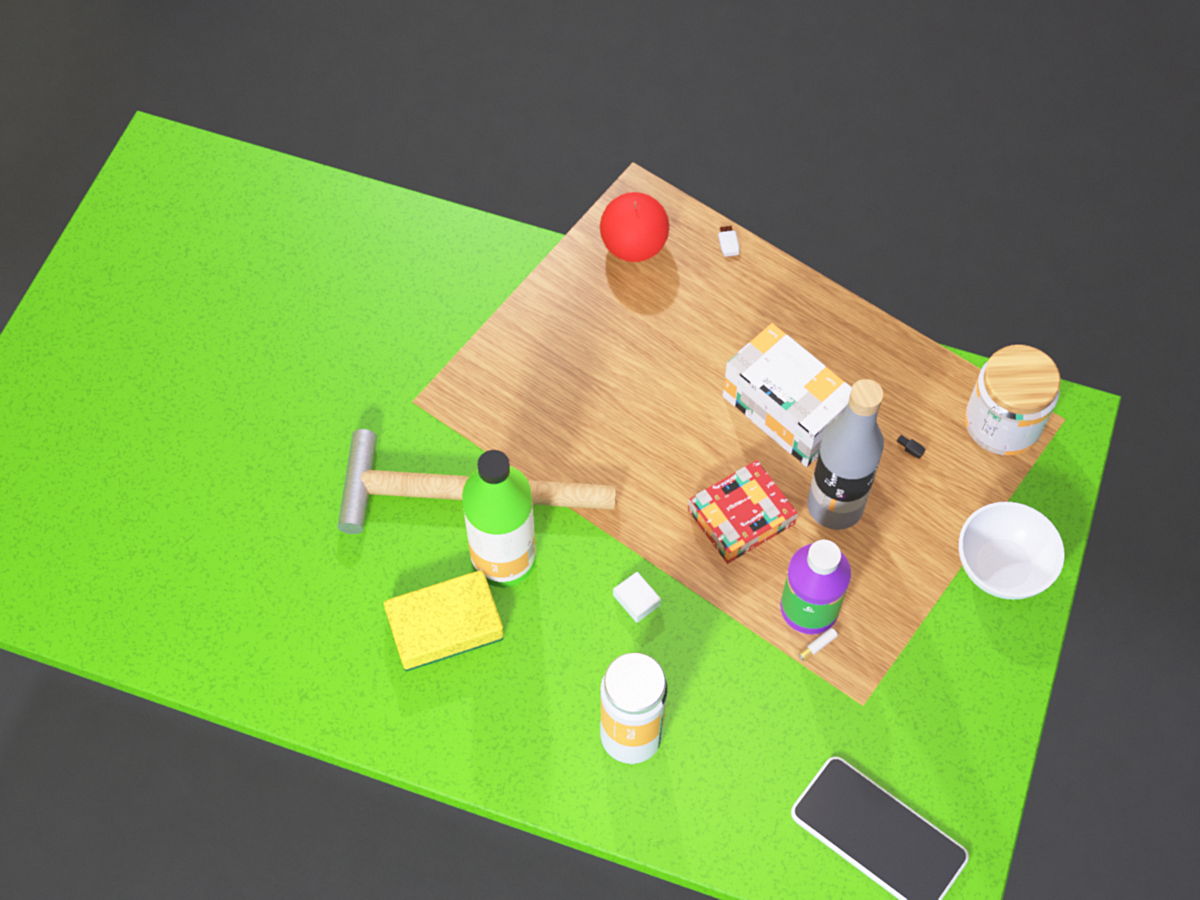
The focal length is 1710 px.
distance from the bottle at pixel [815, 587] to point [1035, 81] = 157 cm
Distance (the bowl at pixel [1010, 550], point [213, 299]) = 91 cm
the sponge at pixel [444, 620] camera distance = 169 cm
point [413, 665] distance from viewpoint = 169 cm
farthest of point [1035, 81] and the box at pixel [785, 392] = point [1035, 81]
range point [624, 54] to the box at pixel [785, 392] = 132 cm
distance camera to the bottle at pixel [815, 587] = 164 cm
